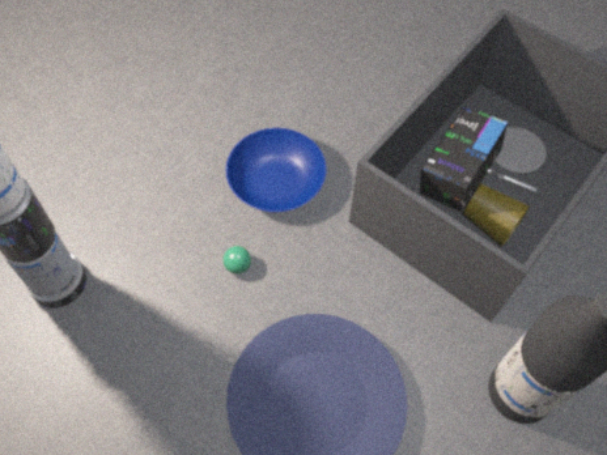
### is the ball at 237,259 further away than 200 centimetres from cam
no

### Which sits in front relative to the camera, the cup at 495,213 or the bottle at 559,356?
the bottle

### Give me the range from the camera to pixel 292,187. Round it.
110 centimetres

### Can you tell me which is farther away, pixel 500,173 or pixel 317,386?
pixel 500,173

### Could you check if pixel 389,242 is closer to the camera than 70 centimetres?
no

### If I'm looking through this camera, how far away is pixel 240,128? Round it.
116 centimetres

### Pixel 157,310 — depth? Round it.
100 centimetres

